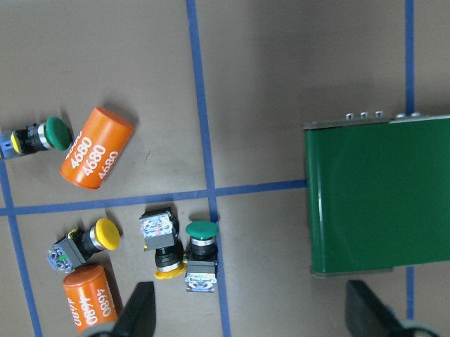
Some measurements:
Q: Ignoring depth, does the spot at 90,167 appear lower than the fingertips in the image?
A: no
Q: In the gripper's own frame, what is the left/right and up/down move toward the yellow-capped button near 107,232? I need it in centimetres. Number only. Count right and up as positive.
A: -14.9, -3.6
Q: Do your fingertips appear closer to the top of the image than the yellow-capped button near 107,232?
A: no
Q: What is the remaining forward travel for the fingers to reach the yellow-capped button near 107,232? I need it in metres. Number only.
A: 0.208
